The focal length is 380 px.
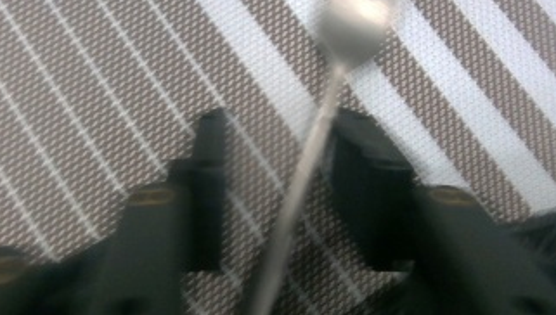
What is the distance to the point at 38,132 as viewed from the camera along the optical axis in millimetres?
102

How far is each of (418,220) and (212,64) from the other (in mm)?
71

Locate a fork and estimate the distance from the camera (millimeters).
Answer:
[354,28], 114 millimeters

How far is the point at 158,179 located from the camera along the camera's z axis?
0.103 meters

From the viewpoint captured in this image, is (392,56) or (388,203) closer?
(388,203)

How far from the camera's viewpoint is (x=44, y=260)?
3.81 inches

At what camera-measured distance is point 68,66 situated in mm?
106

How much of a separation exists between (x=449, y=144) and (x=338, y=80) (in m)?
0.038

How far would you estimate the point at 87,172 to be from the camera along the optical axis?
0.102m

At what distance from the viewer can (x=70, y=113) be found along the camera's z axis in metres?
0.104

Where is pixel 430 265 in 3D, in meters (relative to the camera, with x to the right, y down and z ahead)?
(0.027, 0.019, 0.067)

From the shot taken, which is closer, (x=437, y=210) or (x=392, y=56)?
(x=437, y=210)

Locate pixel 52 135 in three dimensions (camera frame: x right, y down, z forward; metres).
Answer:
(-0.064, -0.006, 0.102)

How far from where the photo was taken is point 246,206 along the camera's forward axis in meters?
0.105

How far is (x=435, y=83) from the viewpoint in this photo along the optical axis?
11.6cm

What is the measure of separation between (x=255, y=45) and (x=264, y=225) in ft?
0.173
